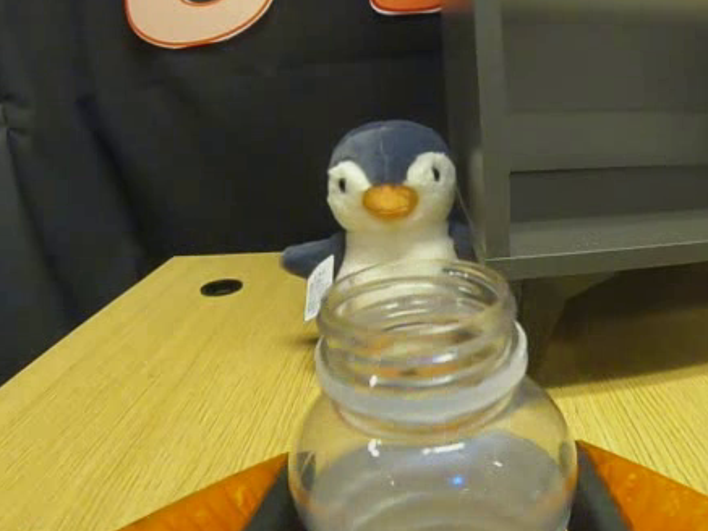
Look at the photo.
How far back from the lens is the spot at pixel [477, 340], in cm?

9.9cm

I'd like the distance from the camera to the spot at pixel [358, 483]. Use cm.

10.5cm

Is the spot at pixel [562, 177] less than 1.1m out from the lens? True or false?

true

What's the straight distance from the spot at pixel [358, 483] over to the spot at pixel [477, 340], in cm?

4.4cm

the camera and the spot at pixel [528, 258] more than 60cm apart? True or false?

false

